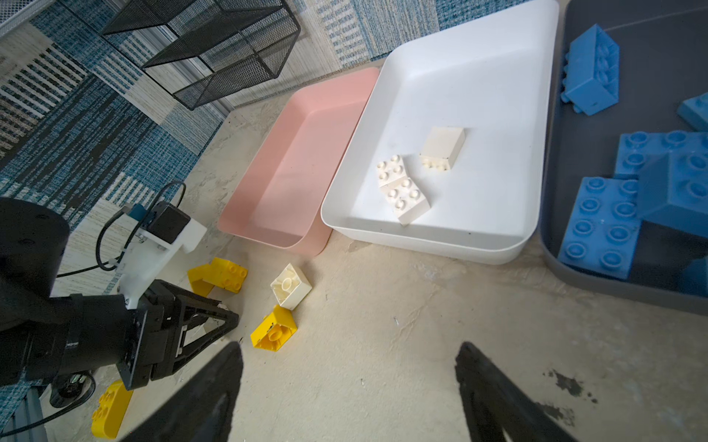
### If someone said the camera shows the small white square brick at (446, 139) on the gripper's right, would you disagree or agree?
Agree

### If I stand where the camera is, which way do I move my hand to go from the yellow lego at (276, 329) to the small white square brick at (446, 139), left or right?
Right

